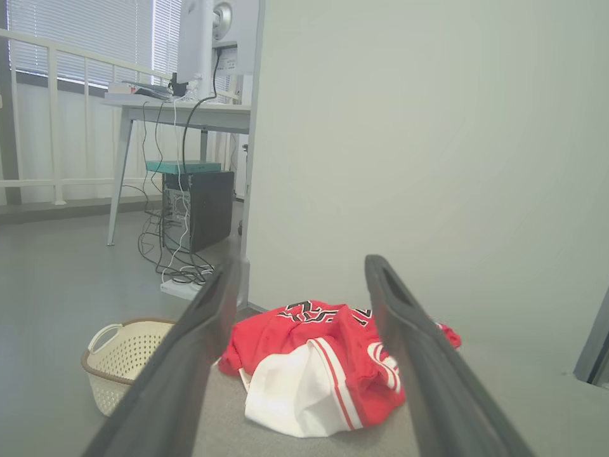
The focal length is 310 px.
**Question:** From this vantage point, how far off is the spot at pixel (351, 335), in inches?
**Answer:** About 13.5 inches from the camera.

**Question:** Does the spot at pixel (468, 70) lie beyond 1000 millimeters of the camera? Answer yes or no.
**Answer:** No.

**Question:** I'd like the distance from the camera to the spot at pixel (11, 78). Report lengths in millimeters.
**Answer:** The depth is 1873 millimeters.

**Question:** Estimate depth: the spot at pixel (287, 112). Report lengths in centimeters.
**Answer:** Approximately 91.3 centimeters.

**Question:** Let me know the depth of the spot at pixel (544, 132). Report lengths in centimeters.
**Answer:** 61.4 centimeters, roughly.

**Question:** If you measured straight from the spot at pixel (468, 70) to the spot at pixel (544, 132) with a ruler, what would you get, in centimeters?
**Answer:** Somewhere around 20.3 centimeters.

